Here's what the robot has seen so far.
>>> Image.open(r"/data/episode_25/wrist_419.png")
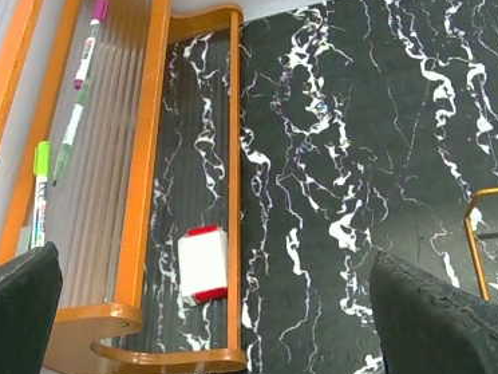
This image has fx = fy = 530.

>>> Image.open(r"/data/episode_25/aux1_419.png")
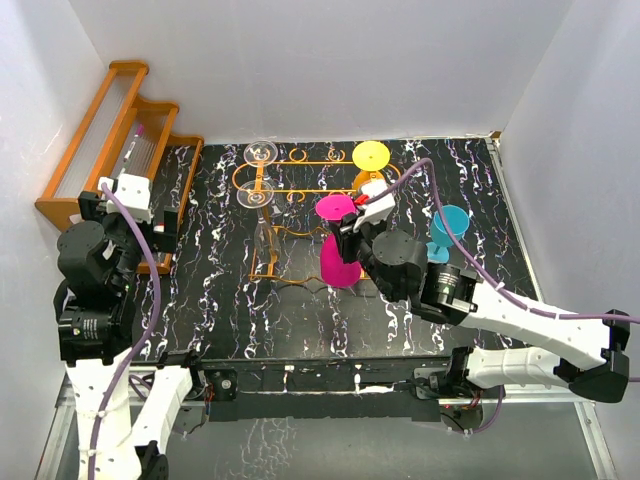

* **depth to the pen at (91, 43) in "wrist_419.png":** 0.575 m.
